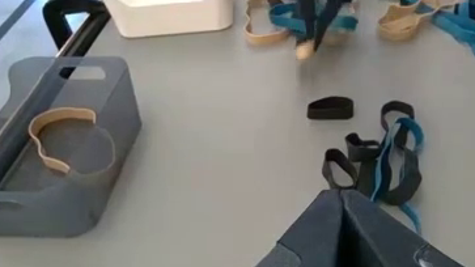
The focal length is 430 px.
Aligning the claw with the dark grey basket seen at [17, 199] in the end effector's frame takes 0.249 metres to the left and 0.115 metres down.
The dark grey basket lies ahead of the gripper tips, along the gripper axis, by 0.219 metres.
